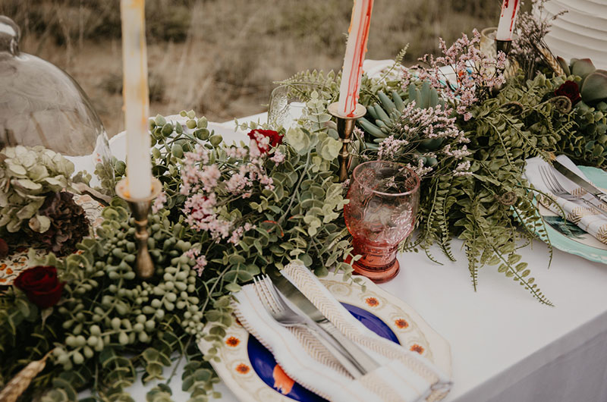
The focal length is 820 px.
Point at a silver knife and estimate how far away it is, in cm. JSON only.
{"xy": [325, 325], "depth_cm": 85.5}
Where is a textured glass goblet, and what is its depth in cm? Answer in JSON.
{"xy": [380, 215], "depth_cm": 94.6}
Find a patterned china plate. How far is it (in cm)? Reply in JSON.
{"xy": [363, 306], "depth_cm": 91.2}
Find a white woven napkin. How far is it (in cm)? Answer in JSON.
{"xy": [323, 365], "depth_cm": 81.7}
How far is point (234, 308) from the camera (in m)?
0.874
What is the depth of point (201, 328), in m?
0.828
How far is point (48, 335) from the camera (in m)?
0.787
